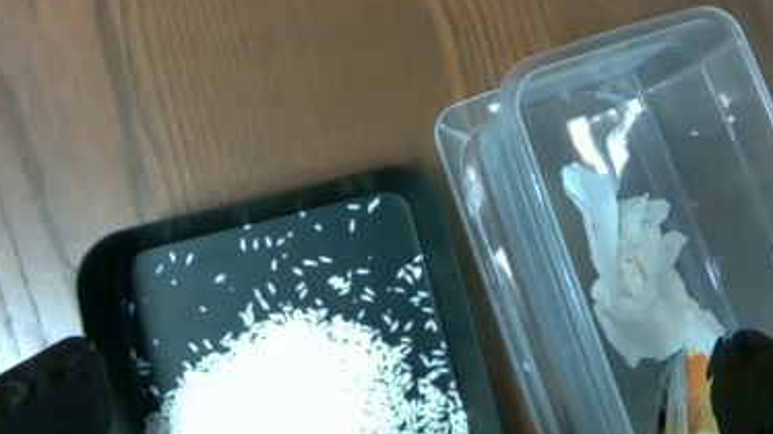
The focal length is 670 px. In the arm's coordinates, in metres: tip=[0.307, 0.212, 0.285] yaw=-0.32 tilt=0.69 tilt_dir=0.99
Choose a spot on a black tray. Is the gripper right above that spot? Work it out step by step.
Black tray: at (118, 277)
Going straight down, the gripper lands at: (295, 297)
Offset right in the image ≈ -0.096 m
Offset up in the image ≈ 0.009 m
Image right, in the arm's axes = (cos(yaw), sin(yaw)) = (cos(-0.32), sin(-0.32)) = (0.949, -0.315)
Image up, in the arm's axes = (-sin(yaw), cos(yaw)) = (0.315, 0.949)
Move = offset right × image right + offset up × image up = -0.096 × (0.949, -0.315) + 0.009 × (0.315, 0.949) = (-0.088, 0.039) m
Goal = tip + move = (0.307, 0.212) + (-0.088, 0.039) = (0.219, 0.251) m
Length of the move = √((-0.088)² + 0.039²) = 0.096 m
Lined up (within 0.02 m)? 0.096 ≥ 0.02, so no
